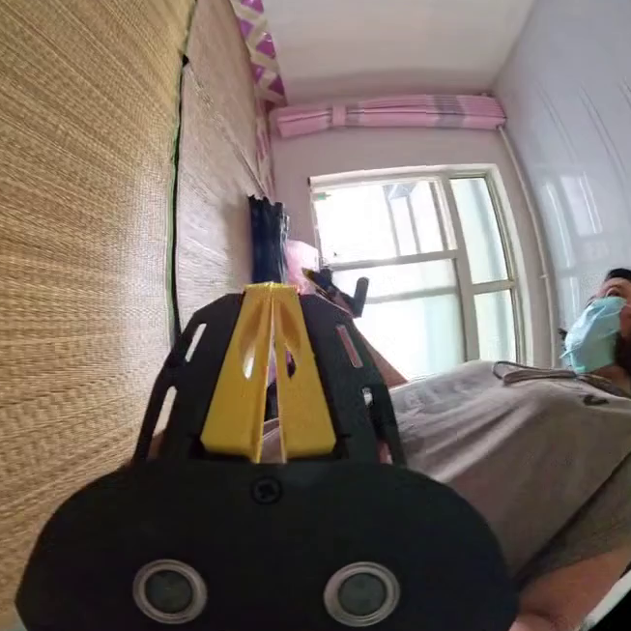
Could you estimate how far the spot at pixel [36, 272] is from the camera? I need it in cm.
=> 19.0
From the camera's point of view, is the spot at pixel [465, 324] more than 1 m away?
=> yes
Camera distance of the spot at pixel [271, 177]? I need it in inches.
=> 84.8
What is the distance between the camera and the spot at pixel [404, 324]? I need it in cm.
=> 266.5
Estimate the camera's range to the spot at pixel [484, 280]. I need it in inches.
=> 105.7
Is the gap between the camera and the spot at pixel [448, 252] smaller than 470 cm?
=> yes
